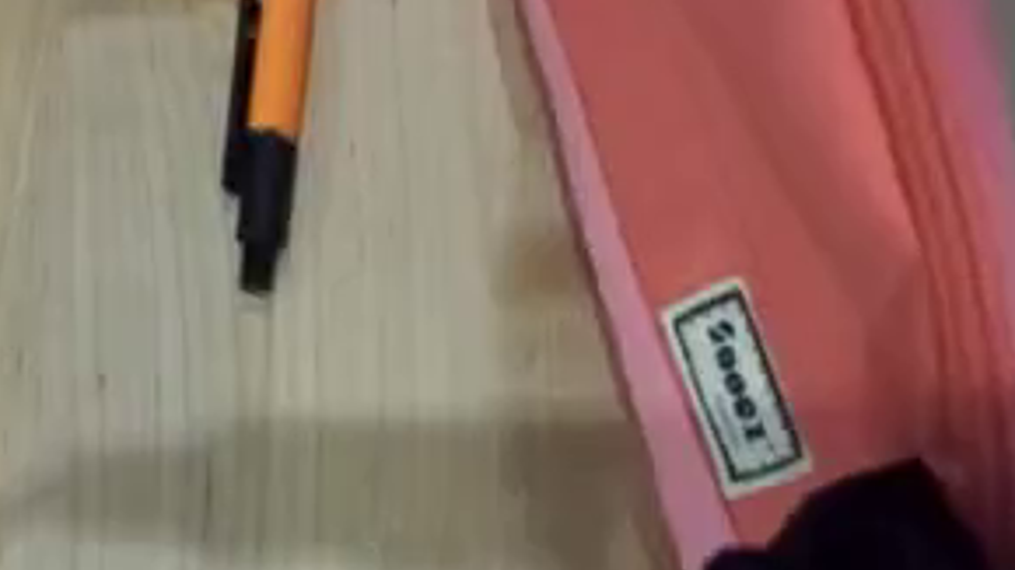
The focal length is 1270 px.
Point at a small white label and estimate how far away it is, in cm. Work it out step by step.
Location: (719, 347)
Edges: (699, 295), (770, 485)
Apparent size = sqrt((770 - 699)^2 + (485 - 295)^2) = 203 px
Actual size: about 3.4 cm
Distance from the camera = focal length * actual size / apparent size = 1270 * 3.4 / 203 = 21.3 cm
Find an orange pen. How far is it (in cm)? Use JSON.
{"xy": [281, 15], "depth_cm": 26.6}
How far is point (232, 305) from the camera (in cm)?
26.5
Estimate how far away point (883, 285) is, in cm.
18.8
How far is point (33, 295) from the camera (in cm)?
26.1
